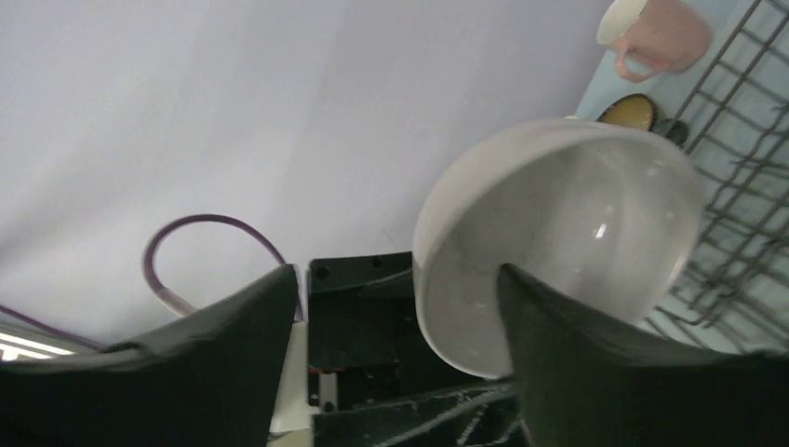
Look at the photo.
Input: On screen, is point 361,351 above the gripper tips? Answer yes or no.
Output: no
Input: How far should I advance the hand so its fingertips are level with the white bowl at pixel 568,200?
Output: 1.1 in
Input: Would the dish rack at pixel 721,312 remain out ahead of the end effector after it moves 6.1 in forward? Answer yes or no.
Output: no
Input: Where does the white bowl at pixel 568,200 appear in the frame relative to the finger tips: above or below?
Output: above
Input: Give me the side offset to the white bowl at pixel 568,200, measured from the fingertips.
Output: 2.7 in right
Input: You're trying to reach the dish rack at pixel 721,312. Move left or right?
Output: right
